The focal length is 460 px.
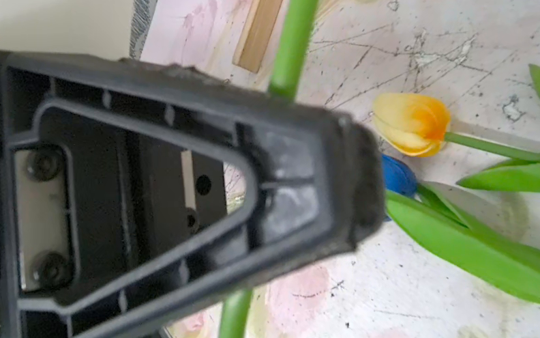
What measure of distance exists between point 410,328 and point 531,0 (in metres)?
0.178

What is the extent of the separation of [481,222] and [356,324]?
9.7 cm

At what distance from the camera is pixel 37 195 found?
0.317ft

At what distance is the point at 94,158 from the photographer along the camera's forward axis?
0.100 metres

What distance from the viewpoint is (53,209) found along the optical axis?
9.9cm

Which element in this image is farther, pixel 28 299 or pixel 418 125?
pixel 418 125

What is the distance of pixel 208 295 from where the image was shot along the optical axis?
0.076 meters

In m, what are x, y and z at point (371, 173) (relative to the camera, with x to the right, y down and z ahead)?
(0.014, 0.000, 0.069)

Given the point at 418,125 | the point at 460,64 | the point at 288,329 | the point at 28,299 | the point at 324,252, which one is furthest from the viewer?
the point at 288,329

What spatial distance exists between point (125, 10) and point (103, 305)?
0.086 meters

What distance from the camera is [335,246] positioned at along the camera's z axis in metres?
0.065

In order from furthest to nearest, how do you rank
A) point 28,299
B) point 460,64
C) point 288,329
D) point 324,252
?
point 288,329 > point 460,64 > point 28,299 > point 324,252

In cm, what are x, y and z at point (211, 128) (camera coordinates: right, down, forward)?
(-1.0, -0.7, 7.7)

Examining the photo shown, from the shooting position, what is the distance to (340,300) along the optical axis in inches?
12.24

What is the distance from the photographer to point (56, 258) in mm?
97

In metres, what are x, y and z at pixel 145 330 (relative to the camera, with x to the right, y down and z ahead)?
(-0.023, 0.028, 0.084)

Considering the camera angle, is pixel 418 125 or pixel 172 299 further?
pixel 418 125

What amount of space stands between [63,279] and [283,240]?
0.192 ft

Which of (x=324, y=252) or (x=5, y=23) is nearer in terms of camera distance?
(x=324, y=252)

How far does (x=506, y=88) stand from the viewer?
25.8cm

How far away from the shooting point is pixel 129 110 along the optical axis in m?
0.085

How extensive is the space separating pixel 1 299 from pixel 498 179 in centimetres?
22.4
